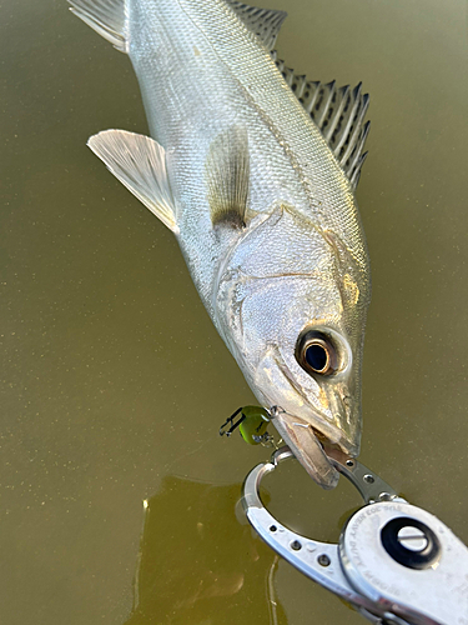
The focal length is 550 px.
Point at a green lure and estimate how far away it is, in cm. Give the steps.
Pixel: (248, 424)
Edge pixels: (220, 429), (268, 420)
Size in pixels = √((268 - 220)² + (429 - 420)²) = 49 px
Actual size ≈ 2.5 cm
Depth = focal length × actual size / size in pixels = 550 × 2.5 / 49 = 28.1 cm
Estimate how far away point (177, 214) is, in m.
0.288
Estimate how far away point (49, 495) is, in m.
0.283
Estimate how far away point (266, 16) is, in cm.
32.1
